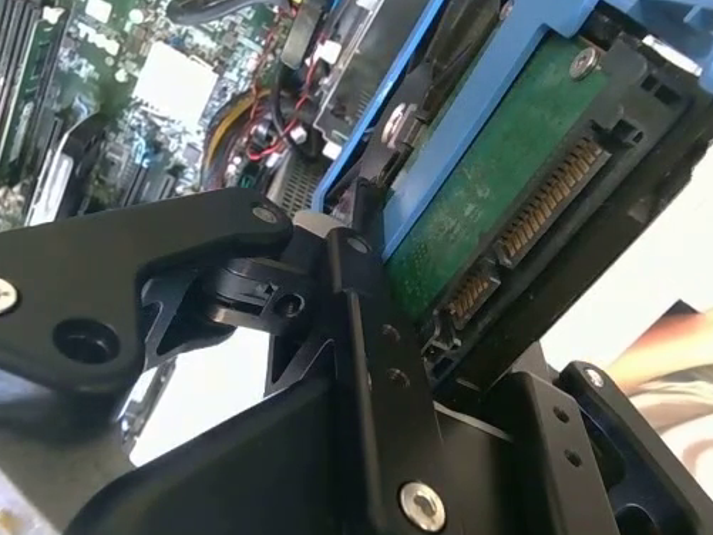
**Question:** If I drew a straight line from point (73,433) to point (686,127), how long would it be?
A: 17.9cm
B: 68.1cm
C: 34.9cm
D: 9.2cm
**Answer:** D

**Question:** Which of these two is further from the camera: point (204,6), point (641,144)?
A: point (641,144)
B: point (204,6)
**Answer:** B

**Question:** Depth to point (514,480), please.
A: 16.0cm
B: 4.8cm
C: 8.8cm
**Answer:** C

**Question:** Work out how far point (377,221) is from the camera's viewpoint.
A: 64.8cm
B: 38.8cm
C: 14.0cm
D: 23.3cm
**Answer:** C

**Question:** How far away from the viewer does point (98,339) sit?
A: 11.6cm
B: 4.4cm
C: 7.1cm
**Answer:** C

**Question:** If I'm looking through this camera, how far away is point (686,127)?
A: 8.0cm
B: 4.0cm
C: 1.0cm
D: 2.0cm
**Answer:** A

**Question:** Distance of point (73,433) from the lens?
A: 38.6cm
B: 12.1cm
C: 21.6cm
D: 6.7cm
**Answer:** D

